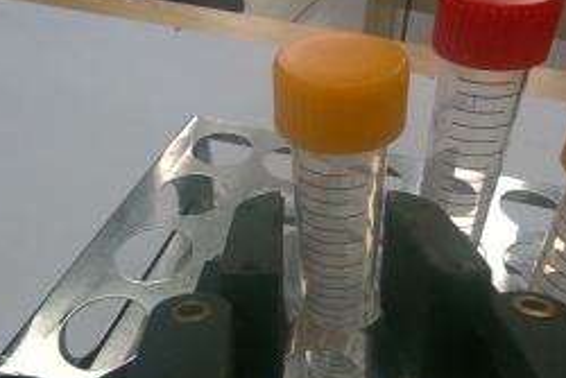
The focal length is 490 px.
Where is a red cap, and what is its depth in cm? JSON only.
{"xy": [501, 7], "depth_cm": 7.9}
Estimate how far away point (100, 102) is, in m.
0.308
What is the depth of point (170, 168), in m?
0.145
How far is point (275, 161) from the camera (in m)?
0.160
